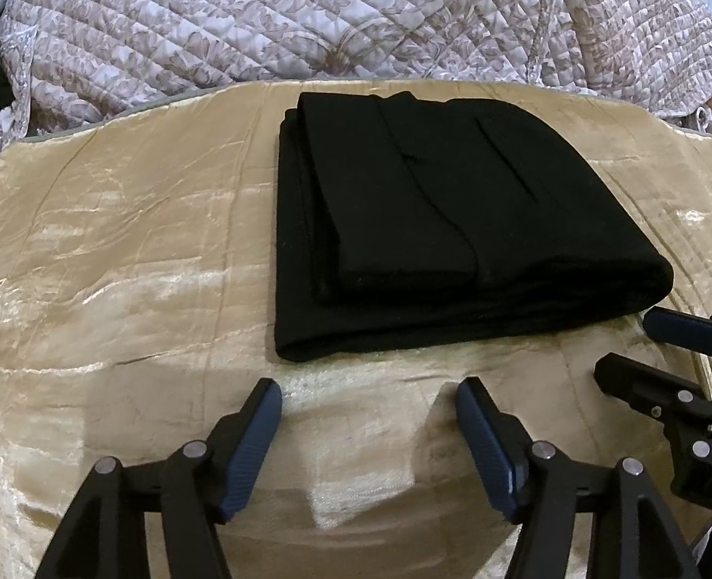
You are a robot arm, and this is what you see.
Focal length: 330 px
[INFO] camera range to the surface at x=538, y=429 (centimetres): 11
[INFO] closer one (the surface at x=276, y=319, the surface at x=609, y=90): surface at x=276, y=319
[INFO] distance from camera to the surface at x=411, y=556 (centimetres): 8
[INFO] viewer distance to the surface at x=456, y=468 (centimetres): 10
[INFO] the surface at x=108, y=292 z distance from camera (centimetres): 15
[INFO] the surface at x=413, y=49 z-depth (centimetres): 34
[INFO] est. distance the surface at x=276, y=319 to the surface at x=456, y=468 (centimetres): 9
